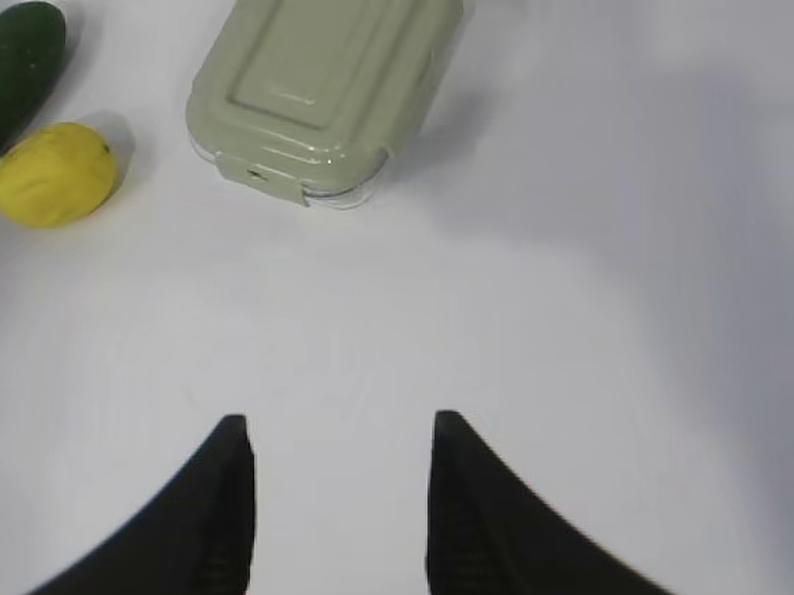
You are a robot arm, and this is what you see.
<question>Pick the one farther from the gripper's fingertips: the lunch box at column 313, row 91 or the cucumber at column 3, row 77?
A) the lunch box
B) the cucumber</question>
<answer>B</answer>
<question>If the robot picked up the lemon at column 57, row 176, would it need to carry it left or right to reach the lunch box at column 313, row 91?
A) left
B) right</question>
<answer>B</answer>
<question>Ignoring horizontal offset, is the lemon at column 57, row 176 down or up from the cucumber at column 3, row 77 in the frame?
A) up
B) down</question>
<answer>B</answer>
